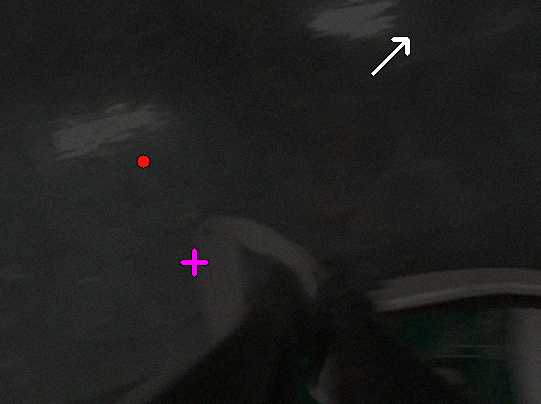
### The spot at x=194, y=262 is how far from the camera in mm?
273

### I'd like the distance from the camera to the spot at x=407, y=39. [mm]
250

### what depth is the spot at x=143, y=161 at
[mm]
277

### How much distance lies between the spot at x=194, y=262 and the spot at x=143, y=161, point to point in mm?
39

